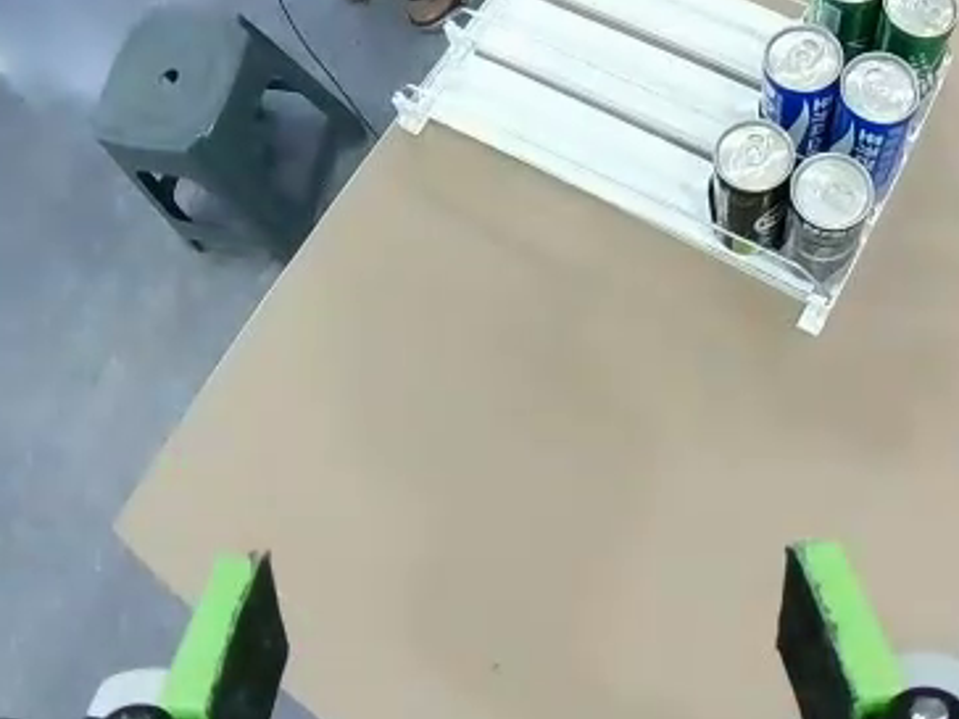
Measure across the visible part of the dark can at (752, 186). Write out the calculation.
True span ≈ 4.7 cm
Endpoints: (713, 181), (786, 191)
Span in pixels = sqrt((786 - 713)^2 + (191 - 181)^2) = 74 px
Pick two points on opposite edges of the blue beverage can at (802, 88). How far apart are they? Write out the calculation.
True span ≈ 5.0 cm
Endpoints: (764, 85), (840, 92)
Span in pixels = sqrt((840 - 764)^2 + (92 - 85)^2) = 76 px
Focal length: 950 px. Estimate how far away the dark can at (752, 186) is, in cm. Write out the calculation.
Depth = focal length * true span / span in pixels = 950 * 4.7 / 74 = 60.3 cm
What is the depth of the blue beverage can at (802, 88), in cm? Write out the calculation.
Depth = focal length * true span / span in pixels = 950 * 5.0 / 76 = 62.5 cm
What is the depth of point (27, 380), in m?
1.793
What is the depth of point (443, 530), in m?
0.664
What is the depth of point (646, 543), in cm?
63.6
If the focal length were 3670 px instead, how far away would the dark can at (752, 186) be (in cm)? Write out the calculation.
Depth = focal length * true span / span in pixels = 3670 * 4.7 / 74 = 233.1 cm
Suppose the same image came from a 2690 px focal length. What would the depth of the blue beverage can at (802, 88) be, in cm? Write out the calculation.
Depth = focal length * true span / span in pixels = 2690 * 5.0 / 76 = 177.0 cm
